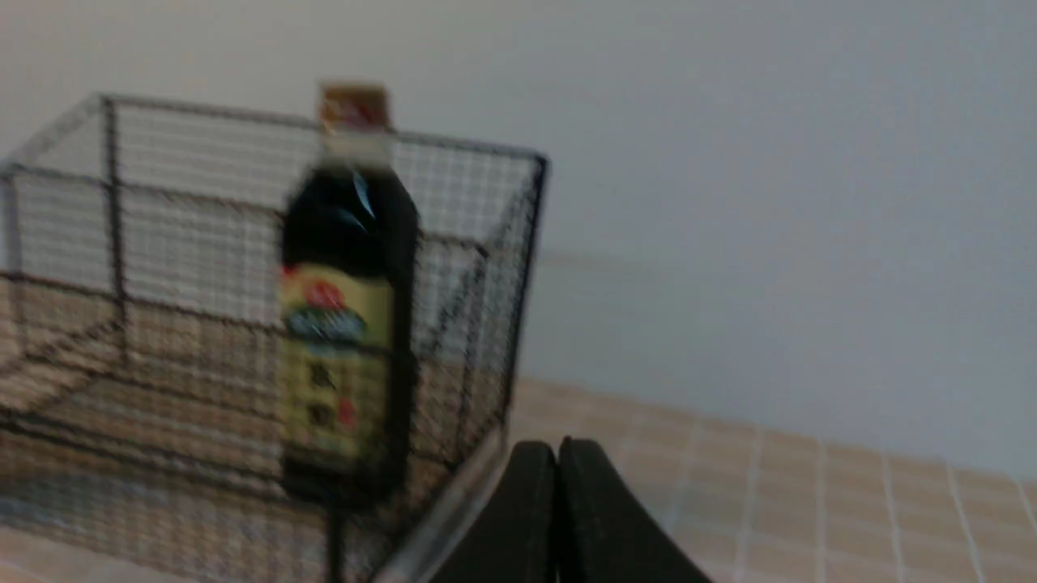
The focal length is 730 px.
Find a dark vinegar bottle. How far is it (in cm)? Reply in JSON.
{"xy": [351, 219], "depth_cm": 35.7}
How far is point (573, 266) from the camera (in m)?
0.626
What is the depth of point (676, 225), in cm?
58.7
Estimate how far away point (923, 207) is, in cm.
52.6
